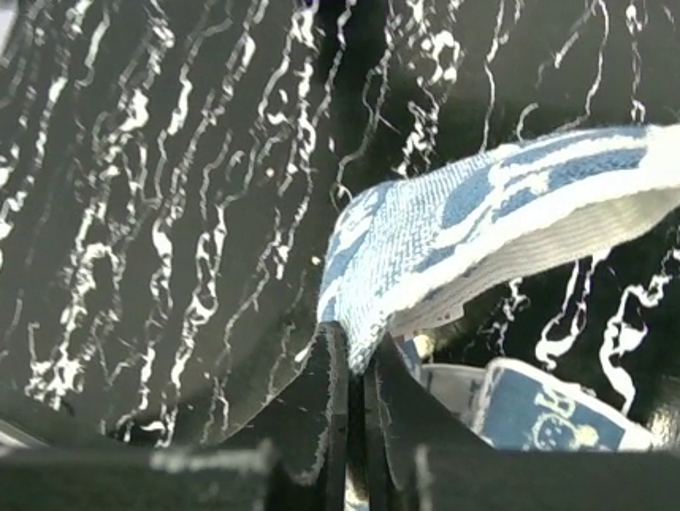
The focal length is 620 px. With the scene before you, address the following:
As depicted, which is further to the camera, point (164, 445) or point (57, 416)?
point (57, 416)

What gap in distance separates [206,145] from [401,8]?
206 millimetres

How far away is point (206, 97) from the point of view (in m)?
0.572

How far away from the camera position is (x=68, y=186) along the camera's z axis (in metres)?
0.629

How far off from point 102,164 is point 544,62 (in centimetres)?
42.0

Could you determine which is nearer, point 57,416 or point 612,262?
point 612,262

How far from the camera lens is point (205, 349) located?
0.520 meters

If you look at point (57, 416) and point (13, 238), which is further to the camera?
point (13, 238)

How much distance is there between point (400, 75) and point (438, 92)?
0.121ft

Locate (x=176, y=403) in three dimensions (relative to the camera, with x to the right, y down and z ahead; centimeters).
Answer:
(-13.6, 12.4, 52.2)

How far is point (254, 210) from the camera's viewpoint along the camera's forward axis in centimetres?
52.5

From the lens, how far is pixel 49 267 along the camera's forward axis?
2.029 feet

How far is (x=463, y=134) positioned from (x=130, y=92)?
34.3cm

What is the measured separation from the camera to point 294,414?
9.2 centimetres

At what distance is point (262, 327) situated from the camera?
500mm

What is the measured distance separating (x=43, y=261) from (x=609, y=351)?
0.525 metres

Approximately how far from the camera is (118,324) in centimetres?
56.6

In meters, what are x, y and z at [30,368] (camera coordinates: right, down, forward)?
(-0.297, 0.109, 0.604)

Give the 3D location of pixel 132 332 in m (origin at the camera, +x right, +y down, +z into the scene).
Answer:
(-0.184, 0.068, 0.557)

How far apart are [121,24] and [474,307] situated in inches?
18.47

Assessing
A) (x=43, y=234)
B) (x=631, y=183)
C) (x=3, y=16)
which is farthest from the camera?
(x=3, y=16)

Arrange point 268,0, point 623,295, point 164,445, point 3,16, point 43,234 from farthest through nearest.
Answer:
point 3,16, point 43,234, point 268,0, point 164,445, point 623,295

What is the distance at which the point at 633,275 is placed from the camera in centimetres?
38.7
